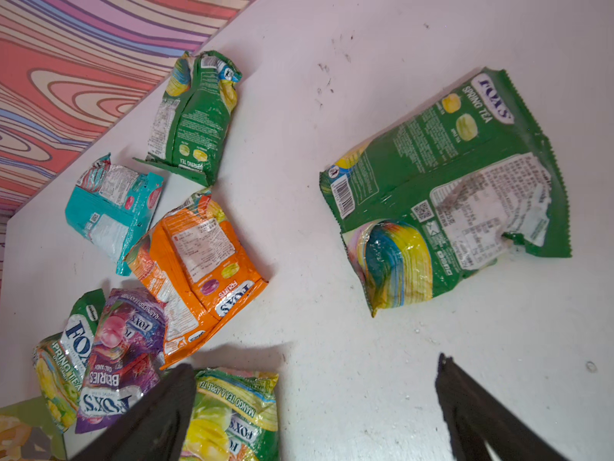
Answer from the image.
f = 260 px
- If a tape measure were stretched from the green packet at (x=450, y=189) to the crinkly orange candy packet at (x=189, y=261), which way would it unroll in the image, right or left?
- Left.
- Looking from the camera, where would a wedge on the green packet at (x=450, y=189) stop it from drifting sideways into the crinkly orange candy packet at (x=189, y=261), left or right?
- Left.
